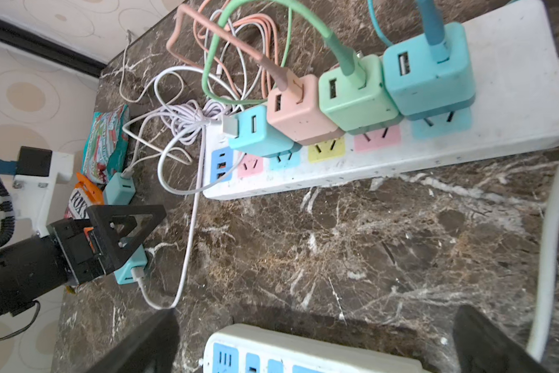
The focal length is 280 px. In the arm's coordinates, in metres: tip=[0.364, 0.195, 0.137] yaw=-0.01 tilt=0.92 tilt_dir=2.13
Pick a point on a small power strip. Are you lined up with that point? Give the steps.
Small power strip: pixel (268, 371)
Going straight down, the gripper lands at: (417, 281)
Offset right in the picture ≈ -0.109 m
Offset up in the picture ≈ -0.063 m
Picture right, in the arm's axes = (cos(yaw), sin(yaw)) = (cos(-0.01), sin(-0.01)) = (1.000, -0.010)
Picture up, in the arm's axes = (-sin(yaw), cos(yaw)) = (0.010, 1.000)
Move = offset right × picture right + offset up × picture up = -0.109 × (1.000, -0.010) + (-0.063) × (0.010, 1.000) = (-0.110, -0.062) m
New position = tip + move = (0.364, 0.195) + (-0.110, -0.062) = (0.254, 0.133) m
Length of the move = √((-0.110)² + (-0.062)²) = 0.126 m
Lined up (within 0.02 m)? 0.126 ≥ 0.02, so no
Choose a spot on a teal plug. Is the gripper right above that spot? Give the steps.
Teal plug: pixel (259, 140)
Going straight down, the gripper lands at: (417, 281)
Offset right in the picture ≈ -0.080 m
Offset up in the picture ≈ 0.090 m
Picture right, in the arm's axes = (cos(yaw), sin(yaw)) = (cos(-0.01), sin(-0.01)) = (1.000, -0.010)
Picture up, in the arm's axes = (-sin(yaw), cos(yaw)) = (0.010, 1.000)
Move = offset right × picture right + offset up × picture up = -0.080 × (1.000, -0.010) + 0.090 × (0.010, 1.000) = (-0.079, 0.091) m
New position = tip + move = (0.364, 0.195) + (-0.079, 0.091) = (0.285, 0.286) m
Length of the move = √((-0.079)² + 0.091²) = 0.121 m
Lined up (within 0.02 m)? 0.121 ≥ 0.02, so no
